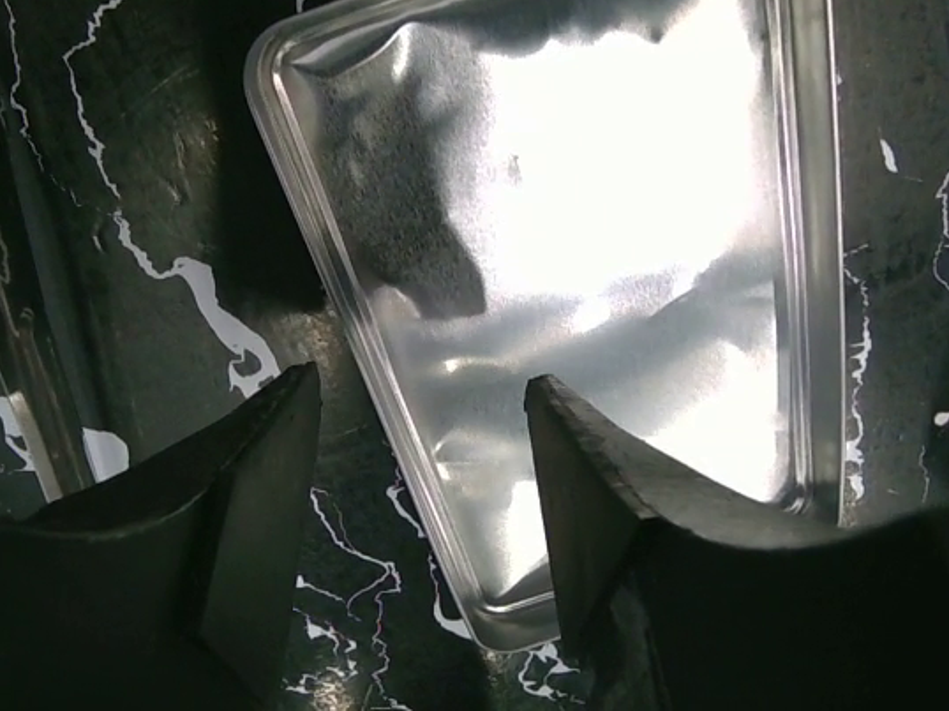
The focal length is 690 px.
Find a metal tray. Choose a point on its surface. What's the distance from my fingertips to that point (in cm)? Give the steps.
Where the fingertips would meet: at (427, 383), depth ≈ 14.9 cm
Metal tray: at (552, 147), depth ≈ 15.6 cm
Forward = object depth - fingertip depth = 15.6 - 14.9 = 0.7 cm
Right of the fingertips ≈ 2.8 cm
Down from the fingertips ≈ -5.3 cm
Total distance = sqrt(forward^2 + right^2 + down^2) = sqrt(0.7^2 + 2.8^2 + (-5.3)^2) = 6.0 cm
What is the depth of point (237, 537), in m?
0.08
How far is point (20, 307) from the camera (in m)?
0.16
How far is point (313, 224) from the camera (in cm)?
15.7
